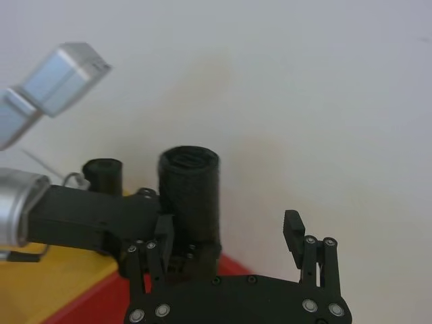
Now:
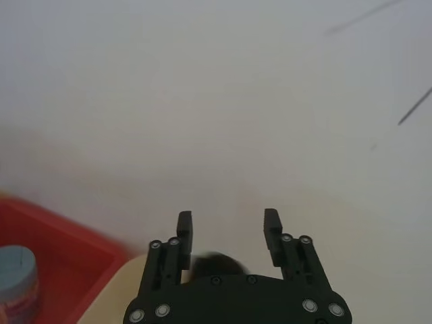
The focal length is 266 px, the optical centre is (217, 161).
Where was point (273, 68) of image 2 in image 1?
out of view
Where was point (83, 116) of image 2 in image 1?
[253, 175]
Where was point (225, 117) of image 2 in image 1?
[395, 190]
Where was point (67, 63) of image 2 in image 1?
[250, 136]
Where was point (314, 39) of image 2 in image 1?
out of view
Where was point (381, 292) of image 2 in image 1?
out of view
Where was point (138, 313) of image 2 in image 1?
on the gripper
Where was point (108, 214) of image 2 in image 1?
[255, 257]
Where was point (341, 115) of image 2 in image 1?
out of view
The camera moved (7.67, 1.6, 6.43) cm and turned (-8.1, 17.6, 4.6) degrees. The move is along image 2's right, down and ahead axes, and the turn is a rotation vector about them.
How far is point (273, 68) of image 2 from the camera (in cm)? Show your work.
In image 1: out of view, so can't triangulate
Estimated depth ≈ 19.3 cm
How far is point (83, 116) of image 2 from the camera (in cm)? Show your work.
In image 1: (253, 175)
Lens distortion: small
With the camera's turn undone = (253, 175) rotated by (8.1, -17.6, -4.6) degrees = (170, 137)
Parallax in x = 170 − 83 = 87 px
Pixels from centre = 170 − 217 = -47 px
Depth = (focal length × move right − pixels from centre × move ahead) ÷ parallax = (266 × 7.67 − (-47) × 6.43) ÷ 87 = (2040.22 − (-302.21)) ÷ 87 = 2342.43 ÷ 87 = 26.9 cm
